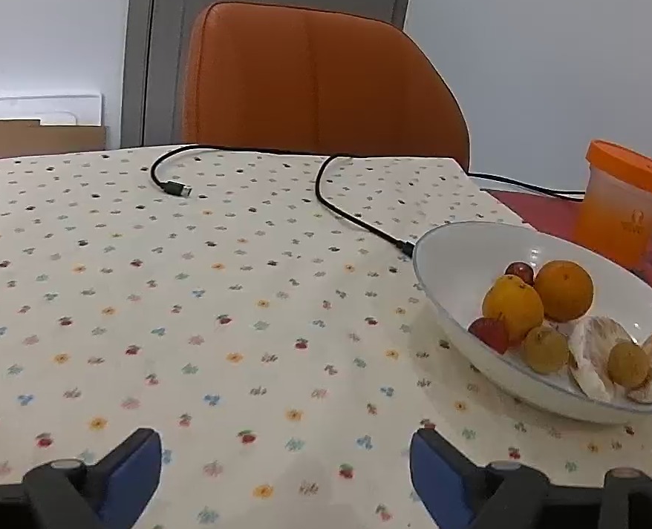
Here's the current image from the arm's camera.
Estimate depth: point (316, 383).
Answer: approx. 270 mm
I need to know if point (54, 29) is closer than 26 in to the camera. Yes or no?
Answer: no
